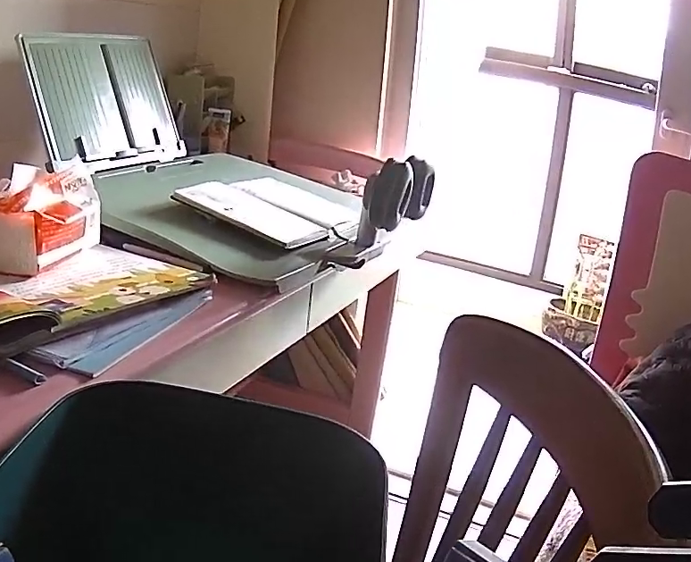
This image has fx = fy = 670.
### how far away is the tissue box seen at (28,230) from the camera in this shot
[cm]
57cm

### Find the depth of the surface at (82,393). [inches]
17in

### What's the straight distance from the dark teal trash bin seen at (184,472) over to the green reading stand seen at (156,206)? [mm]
439mm

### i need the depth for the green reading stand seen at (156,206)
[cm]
82cm

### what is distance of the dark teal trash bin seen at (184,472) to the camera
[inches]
19in

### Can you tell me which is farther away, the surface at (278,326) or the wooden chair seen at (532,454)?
The surface at (278,326)

